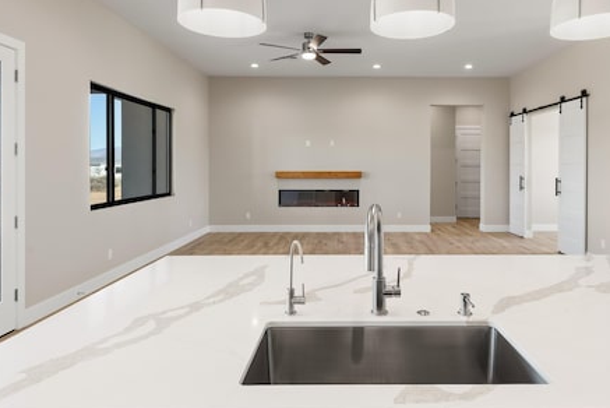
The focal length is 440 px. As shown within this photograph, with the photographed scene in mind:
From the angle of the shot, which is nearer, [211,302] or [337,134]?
[211,302]

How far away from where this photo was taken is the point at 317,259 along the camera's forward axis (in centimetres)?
192

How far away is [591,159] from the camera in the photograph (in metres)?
5.15

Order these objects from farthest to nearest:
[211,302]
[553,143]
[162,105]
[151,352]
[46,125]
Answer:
[553,143] → [162,105] → [46,125] → [211,302] → [151,352]

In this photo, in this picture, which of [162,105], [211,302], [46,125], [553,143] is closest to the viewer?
[211,302]

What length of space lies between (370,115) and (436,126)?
2.12m

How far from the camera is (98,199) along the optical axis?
484cm

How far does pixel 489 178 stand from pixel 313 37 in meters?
4.58

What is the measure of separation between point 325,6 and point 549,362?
14.2 ft

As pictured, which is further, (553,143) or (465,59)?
(553,143)

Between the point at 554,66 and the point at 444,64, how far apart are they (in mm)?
1657

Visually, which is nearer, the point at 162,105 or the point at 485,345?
the point at 485,345

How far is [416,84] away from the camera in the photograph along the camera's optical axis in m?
7.94

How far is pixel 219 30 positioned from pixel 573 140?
18.5ft

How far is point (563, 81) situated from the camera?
5.79m

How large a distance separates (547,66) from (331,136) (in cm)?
381

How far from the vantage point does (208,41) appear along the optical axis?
19.4 ft

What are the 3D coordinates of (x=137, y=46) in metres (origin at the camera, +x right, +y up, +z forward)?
(-2.00, 1.91, 5.48)

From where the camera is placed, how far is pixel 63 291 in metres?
4.17

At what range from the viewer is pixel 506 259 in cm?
183

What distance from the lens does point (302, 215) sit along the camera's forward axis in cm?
838

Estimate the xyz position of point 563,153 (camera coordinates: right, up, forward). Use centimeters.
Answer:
(363, 72, 584)

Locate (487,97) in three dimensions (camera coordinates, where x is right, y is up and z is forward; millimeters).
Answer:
(3444, 2010, 7887)
